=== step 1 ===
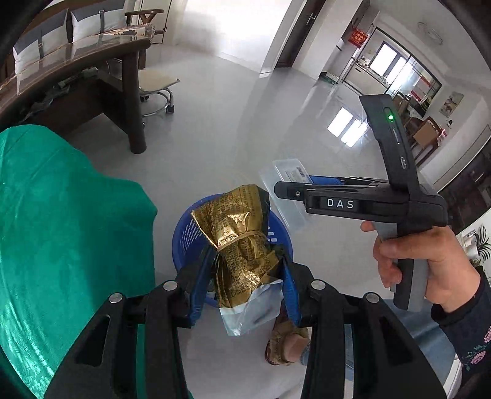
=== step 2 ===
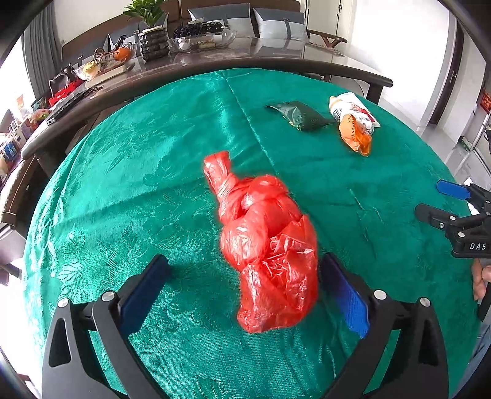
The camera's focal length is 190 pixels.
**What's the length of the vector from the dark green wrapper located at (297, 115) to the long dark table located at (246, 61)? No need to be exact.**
265mm

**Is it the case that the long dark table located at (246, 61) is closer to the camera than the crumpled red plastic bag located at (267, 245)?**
No

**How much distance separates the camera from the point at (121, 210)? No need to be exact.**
132mm

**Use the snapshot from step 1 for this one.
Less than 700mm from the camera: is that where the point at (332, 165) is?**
No

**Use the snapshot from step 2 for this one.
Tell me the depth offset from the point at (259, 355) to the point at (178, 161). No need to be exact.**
85mm

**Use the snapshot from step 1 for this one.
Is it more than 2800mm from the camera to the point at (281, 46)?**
No

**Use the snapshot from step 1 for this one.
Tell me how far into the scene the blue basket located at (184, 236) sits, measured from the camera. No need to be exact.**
377mm

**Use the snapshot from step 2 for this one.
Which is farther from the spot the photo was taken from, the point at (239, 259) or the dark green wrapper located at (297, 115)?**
The dark green wrapper located at (297, 115)

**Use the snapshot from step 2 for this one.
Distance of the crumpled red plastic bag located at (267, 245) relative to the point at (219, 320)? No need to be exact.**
53mm

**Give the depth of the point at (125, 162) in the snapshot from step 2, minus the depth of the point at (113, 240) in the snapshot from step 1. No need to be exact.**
32mm

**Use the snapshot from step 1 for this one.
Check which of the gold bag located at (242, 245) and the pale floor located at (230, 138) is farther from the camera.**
The pale floor

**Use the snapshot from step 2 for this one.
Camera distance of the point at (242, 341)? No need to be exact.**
84mm

